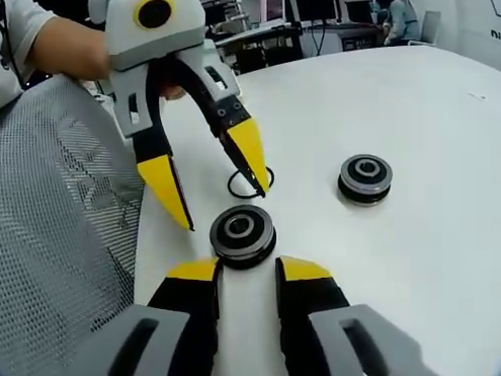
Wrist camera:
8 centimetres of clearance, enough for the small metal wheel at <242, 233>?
Yes.

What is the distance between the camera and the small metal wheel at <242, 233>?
About 125 millimetres.

